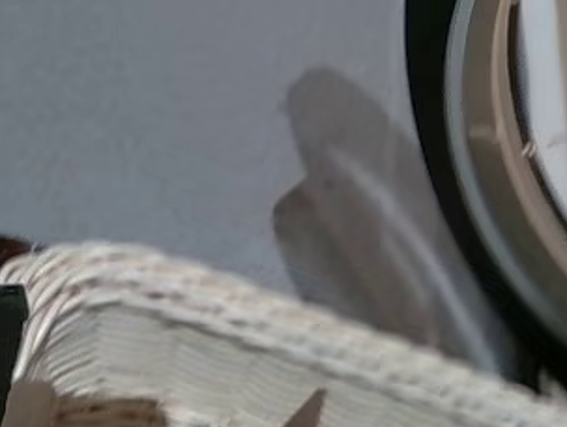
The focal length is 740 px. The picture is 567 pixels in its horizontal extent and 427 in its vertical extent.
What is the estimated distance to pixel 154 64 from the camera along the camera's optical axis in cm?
71.7

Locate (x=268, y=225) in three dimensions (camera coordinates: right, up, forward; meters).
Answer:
(-0.014, -0.012, 0.673)

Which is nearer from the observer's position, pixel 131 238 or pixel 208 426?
pixel 208 426

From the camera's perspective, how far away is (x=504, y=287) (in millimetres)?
351

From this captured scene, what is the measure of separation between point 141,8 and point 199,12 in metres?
0.060

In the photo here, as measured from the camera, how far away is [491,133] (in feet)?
1.074

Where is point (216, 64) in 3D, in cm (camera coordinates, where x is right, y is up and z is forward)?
(-6.8, 14.8, 73.8)

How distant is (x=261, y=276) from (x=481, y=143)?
343 millimetres

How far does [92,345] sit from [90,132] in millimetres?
478

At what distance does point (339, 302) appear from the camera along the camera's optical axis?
658mm

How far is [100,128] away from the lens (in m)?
0.669

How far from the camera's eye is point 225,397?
0.782 ft

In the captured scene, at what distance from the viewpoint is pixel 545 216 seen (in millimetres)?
312

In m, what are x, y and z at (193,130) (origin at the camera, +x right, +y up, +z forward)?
(-0.086, 0.078, 0.697)

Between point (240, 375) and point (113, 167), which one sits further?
point (113, 167)

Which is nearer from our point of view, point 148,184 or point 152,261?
point 152,261

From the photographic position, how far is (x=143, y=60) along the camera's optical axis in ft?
2.343

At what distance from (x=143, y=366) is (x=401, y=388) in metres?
0.081

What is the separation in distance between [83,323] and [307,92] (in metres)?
0.581

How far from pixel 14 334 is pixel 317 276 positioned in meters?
0.565

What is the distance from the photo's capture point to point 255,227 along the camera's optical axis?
0.668 meters
